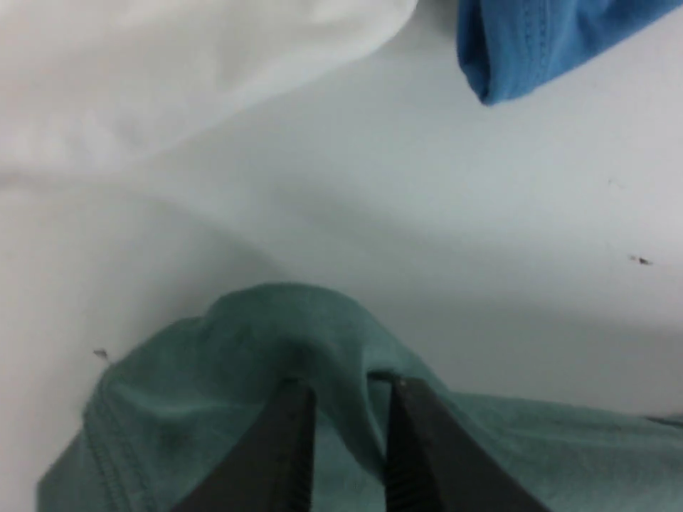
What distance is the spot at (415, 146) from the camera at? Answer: It's roughly 164 millimetres from the lens.
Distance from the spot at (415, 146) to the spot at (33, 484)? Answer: 126 millimetres or so.
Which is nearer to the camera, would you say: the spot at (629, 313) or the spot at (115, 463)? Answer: The spot at (115, 463) is closer.
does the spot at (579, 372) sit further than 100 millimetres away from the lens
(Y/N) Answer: Y
